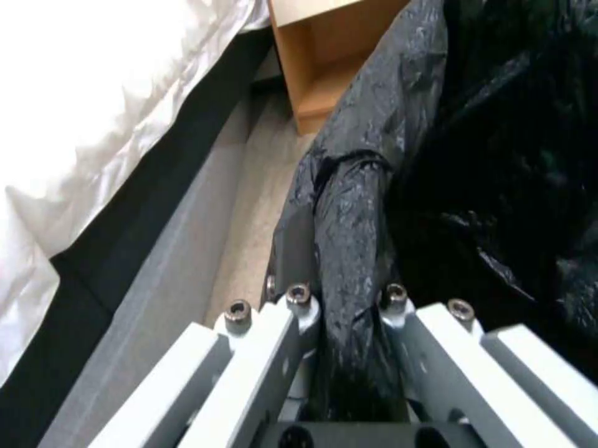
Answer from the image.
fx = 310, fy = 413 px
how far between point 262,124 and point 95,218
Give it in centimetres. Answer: Just about 78.5cm.
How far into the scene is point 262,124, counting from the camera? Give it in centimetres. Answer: The depth is 116.6cm.
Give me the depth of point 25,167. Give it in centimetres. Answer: Point 25,167 sits about 32.1cm away.
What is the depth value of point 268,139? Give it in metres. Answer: Estimated at 1.080m.
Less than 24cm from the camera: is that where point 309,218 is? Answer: Yes
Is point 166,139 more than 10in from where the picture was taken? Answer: Yes
